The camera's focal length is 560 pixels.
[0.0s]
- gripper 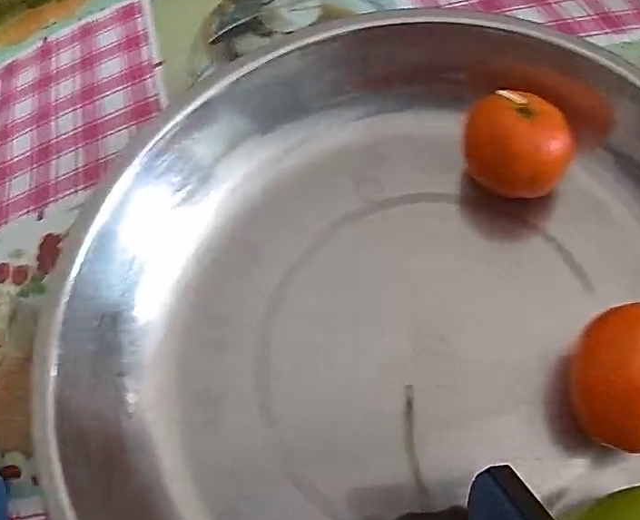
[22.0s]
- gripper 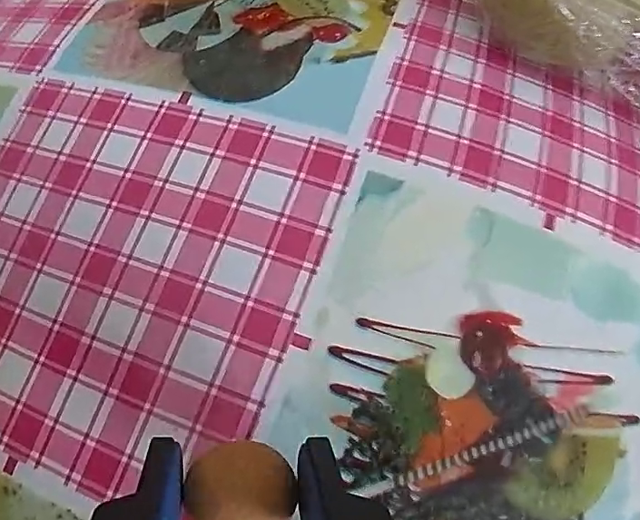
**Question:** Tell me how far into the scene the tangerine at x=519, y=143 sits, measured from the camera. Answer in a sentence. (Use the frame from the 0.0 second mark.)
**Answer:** It's roughly 160mm from the lens.

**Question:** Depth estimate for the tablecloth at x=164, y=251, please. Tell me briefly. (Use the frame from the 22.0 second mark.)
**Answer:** 155mm from the camera.

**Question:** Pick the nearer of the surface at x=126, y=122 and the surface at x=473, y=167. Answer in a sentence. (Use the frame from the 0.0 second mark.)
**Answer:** The surface at x=473, y=167 is closest.

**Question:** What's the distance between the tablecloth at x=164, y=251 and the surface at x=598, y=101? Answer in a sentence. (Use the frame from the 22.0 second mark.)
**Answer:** That's roughly 159mm.

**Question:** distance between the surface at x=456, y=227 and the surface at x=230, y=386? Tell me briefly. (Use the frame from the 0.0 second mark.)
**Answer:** Best guess: 89mm.

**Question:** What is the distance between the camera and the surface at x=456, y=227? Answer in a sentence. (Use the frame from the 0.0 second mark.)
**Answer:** It's roughly 180mm from the lens.

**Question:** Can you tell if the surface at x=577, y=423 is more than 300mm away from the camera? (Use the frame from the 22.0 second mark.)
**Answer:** No

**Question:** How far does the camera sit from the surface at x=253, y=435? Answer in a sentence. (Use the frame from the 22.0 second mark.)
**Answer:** Its depth is about 136mm.

